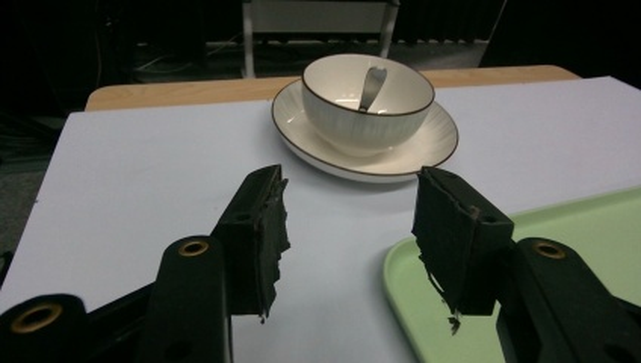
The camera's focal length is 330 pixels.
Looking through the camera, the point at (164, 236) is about 23 centimeters away.
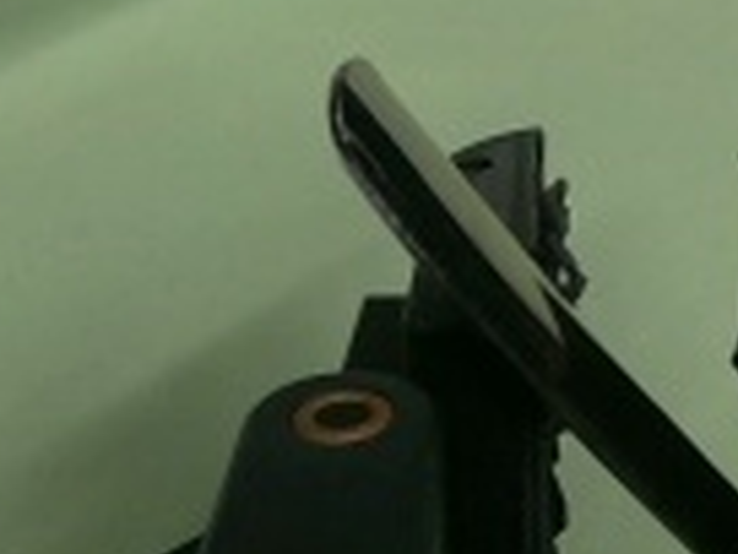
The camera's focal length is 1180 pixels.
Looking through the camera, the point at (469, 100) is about 15 centimeters away.
